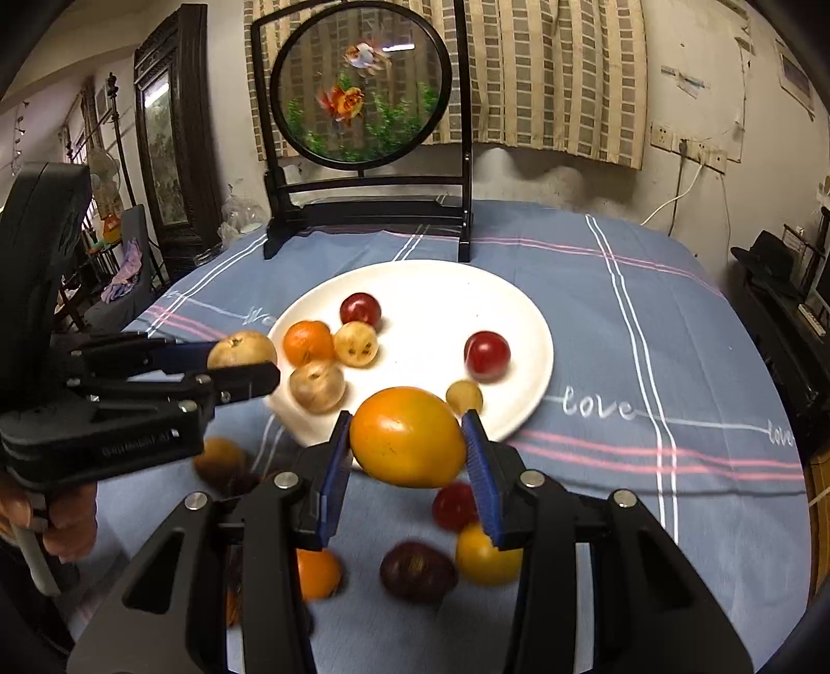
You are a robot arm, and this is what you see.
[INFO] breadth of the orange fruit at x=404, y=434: 4 centimetres.
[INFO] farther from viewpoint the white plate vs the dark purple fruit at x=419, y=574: The white plate.
